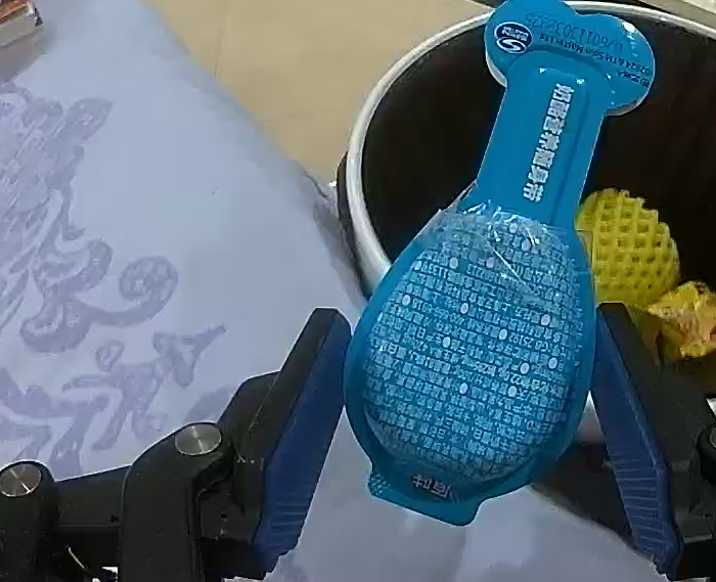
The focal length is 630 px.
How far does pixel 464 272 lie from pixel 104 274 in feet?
0.509

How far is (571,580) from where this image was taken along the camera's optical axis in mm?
155

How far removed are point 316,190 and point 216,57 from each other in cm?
101.6

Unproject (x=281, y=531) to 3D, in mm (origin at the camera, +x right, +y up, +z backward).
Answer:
(-11, -34, -83)

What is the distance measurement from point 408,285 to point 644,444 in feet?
0.166

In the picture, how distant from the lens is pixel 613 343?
10.2cm

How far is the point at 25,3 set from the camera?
297 mm

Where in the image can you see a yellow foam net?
(627, 247)

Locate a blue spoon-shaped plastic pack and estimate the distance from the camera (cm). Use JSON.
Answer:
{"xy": [494, 277], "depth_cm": 10.9}

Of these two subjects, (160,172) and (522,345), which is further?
(160,172)

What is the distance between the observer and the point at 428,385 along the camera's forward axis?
0.109 m

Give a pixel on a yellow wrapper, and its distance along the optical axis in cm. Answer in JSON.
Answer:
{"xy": [699, 328], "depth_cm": 25.0}

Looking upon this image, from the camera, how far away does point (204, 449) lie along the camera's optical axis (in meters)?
0.084

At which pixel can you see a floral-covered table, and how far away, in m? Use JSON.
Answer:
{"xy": [34, 257], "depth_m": 0.229}

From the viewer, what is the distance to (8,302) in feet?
0.713

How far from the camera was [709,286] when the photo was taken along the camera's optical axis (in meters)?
0.291

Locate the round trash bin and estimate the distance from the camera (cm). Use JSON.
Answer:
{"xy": [382, 124], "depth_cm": 23.3}

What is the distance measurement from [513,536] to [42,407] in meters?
0.153

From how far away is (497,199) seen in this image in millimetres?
117

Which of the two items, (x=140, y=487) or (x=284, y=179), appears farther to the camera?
(x=284, y=179)

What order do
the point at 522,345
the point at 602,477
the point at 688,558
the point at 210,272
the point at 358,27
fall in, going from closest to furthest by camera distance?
the point at 688,558 → the point at 522,345 → the point at 602,477 → the point at 210,272 → the point at 358,27

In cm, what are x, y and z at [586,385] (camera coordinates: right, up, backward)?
(4.0, -1.8, -10.8)
